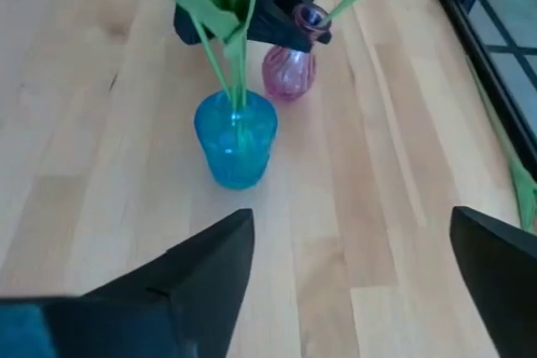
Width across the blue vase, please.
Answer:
About 6.0cm.
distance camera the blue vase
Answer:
About 28.5cm.
